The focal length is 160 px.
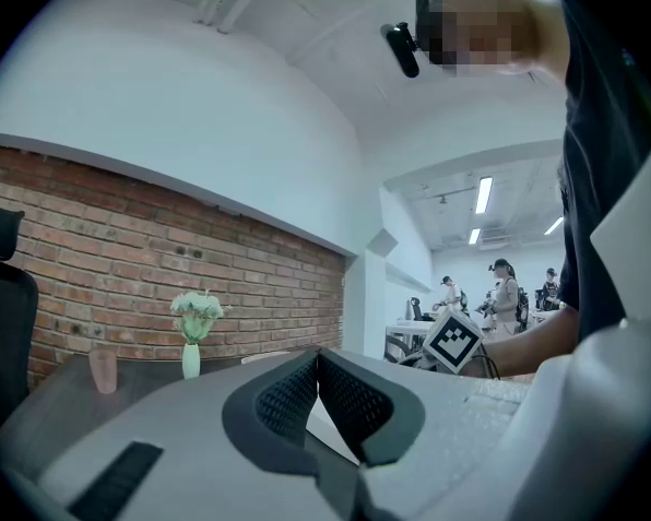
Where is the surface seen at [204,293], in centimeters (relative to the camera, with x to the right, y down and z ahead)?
(-51.2, 13.8, 59.7)

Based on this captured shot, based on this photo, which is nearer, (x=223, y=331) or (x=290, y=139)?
(x=223, y=331)

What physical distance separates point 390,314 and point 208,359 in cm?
224.2

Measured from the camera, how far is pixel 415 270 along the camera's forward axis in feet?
9.977

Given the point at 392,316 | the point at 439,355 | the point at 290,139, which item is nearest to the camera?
the point at 439,355

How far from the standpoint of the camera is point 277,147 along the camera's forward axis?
2.683ft

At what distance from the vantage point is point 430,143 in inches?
46.40

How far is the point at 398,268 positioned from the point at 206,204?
221.7 cm

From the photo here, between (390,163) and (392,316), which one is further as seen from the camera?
(392,316)

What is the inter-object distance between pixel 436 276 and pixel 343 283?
4694mm

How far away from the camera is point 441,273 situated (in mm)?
4578

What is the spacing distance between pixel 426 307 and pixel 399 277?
2.562 m

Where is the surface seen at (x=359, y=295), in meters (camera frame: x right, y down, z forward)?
(0.272, 0.275, 1.271)

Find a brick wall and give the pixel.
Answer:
(135,258)

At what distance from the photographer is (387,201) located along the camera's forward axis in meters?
1.450

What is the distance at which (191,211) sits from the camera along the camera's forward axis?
584 millimetres

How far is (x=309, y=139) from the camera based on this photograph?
105.2cm

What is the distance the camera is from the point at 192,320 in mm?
410
